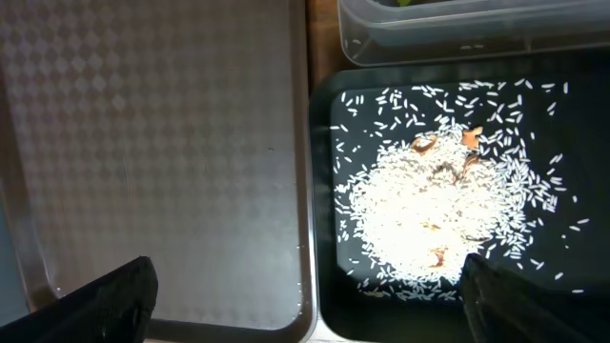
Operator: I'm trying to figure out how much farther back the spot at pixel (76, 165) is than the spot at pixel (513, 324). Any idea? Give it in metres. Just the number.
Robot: 0.213
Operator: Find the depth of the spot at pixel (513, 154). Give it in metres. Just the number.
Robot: 0.212
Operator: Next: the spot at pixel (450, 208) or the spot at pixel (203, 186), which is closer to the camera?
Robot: spot at pixel (450, 208)
